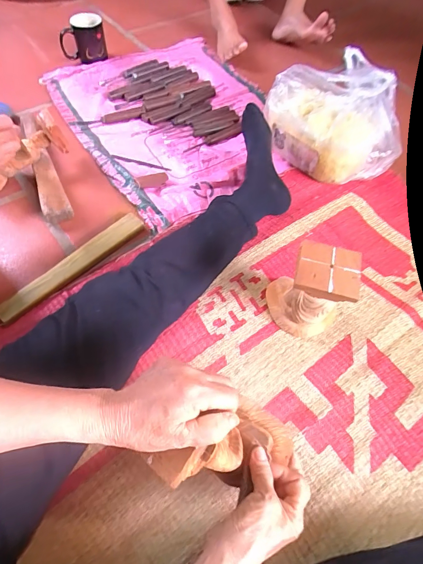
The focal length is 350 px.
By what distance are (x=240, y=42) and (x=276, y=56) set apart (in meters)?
0.151

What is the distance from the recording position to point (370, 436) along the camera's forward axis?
48.6 cm

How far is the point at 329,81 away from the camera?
71.5 cm

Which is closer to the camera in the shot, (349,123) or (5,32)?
(349,123)

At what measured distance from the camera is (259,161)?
0.631 metres

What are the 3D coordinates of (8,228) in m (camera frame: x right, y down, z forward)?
(-0.386, -0.102, 0.655)

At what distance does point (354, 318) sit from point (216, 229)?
0.273 meters

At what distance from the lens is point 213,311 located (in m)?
0.570

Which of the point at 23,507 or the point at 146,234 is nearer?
the point at 23,507

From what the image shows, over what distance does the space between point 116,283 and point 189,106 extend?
57.8cm

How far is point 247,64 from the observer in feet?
3.370

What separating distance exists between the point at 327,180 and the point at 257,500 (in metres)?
0.604

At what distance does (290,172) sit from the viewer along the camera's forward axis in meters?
0.752

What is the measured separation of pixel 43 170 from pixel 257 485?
65.1 centimetres

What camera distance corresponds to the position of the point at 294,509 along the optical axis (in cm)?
35.3

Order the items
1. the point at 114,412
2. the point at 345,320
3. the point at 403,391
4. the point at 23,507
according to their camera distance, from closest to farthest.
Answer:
the point at 114,412 → the point at 23,507 → the point at 403,391 → the point at 345,320

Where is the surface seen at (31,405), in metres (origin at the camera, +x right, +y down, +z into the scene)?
(-0.153, 0.105, 0.294)

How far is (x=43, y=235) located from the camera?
64.5cm

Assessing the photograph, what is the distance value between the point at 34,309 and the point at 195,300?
0.263 m

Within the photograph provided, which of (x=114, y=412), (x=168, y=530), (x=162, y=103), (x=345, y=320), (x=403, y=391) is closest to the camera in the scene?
(x=114, y=412)

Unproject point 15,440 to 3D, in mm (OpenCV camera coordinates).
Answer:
(-163, 131, 286)

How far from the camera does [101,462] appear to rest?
457 millimetres

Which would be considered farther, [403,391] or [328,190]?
[328,190]
